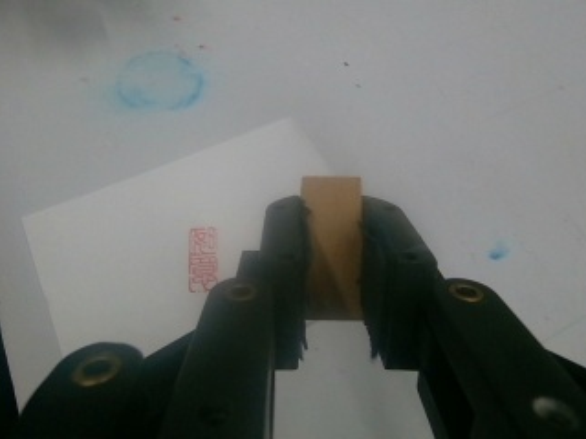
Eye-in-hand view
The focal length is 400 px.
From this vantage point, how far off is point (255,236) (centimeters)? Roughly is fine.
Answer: It's roughly 20 centimeters from the lens.
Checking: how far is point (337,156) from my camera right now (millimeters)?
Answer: It's 219 millimeters away.
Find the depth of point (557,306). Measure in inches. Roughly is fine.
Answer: It's roughly 8 inches from the lens.
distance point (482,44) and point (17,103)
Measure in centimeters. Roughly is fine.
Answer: My estimate is 29 centimeters.
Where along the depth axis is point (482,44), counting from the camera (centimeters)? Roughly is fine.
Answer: Point (482,44) sits about 27 centimeters away.
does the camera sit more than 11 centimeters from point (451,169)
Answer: yes
